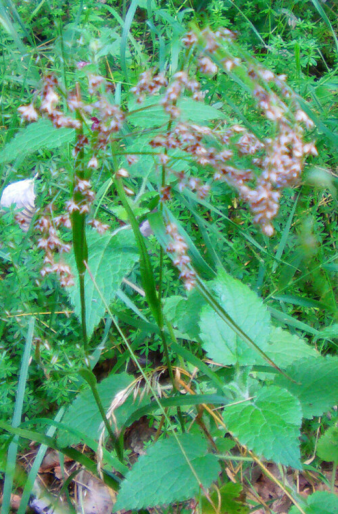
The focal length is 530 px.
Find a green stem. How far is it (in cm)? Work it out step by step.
Location: (107, 423)
Edge pixels: (91, 384), (122, 462)
Apparent size = √((122 − 91)² + (462 − 384)²) = 84 px
Actual size ≈ 5.1 cm
Distance from the camera = focal length × actual size ÷ apparent size = 530 × 5.1 ÷ 84 = 32.2 cm
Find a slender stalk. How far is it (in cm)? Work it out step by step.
Location: (81, 234)
Edge pixels: (77, 84), (87, 366)
Apparent size = √((87 − 77)² + (366 − 84)²) = 282 px
Actual size ≈ 13.3 cm
Distance from the camera = focal length × actual size ÷ apparent size = 530 × 13.3 ÷ 282 = 25.0 cm
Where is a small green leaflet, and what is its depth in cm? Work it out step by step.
Location: (168, 474)
Edge pixels: (114, 505), (210, 454)
Apparent size = √((210 − 114)² + (505 − 454)²) = 109 px
Actual size ≈ 6.1 cm
Distance from the camera = focal length × actual size ÷ apparent size = 530 × 6.1 ÷ 109 = 29.7 cm
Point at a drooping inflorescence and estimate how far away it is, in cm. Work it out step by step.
Location: (188, 138)
Edge pixels: (22, 117), (314, 146)
Apparent size = √((314 − 22)² + (146 − 117)²) = 293 px
Actual size ≈ 14.7 cm
Distance from the camera = focal length × actual size ÷ apparent size = 530 × 14.7 ÷ 293 = 26.6 cm
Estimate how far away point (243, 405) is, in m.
0.31
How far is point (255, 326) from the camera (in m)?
0.34
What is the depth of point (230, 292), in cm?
35.1
